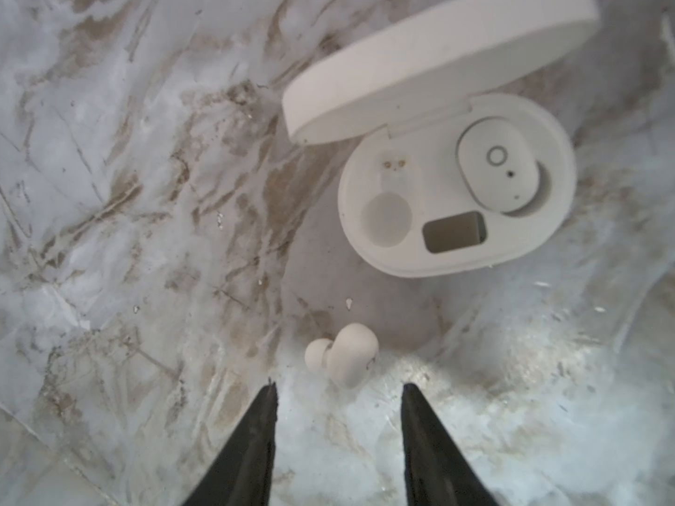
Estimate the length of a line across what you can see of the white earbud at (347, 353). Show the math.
True size ≈ 2.2 cm
Endpoints: (319, 338), (371, 366)
Size in the image = √((371 - 319)² + (366 - 338)²) = 59 px
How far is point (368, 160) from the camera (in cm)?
8.7
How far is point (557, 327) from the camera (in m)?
0.10
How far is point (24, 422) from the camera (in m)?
0.19
